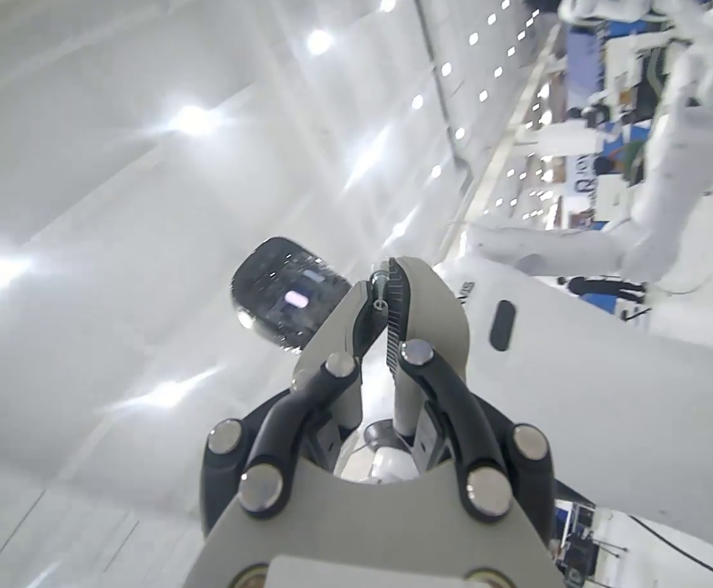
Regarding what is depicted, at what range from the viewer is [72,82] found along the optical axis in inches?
88.62

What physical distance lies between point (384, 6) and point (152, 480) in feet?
21.144

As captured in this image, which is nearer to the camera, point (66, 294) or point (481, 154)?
point (66, 294)

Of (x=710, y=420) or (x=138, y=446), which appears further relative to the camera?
(x=138, y=446)

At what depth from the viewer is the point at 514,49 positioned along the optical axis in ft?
17.886

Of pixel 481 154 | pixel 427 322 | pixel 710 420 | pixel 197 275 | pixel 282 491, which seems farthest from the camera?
pixel 481 154

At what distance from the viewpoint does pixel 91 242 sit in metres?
2.681

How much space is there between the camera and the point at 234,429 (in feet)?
0.252

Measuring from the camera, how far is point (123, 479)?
3.398m

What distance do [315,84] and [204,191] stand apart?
179.7cm

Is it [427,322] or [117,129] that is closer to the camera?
[427,322]

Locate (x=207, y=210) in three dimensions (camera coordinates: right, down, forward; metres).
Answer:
(-1.501, -0.868, 3.175)

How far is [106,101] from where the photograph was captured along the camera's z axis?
7.973 feet

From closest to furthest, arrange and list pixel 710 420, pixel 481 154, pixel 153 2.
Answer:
pixel 710 420 → pixel 153 2 → pixel 481 154

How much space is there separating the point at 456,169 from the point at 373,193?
2033 mm

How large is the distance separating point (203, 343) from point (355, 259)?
2308 millimetres

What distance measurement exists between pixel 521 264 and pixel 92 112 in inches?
134.32

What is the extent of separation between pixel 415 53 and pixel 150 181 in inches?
155.23

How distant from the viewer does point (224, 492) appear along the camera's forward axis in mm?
68

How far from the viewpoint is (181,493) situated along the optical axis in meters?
3.876

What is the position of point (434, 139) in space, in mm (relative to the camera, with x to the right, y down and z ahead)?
(1336, -2574, 4930)

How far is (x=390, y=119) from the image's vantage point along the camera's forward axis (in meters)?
4.265

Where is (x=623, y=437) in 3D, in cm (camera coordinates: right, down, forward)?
(26.4, 14.2, 29.0)
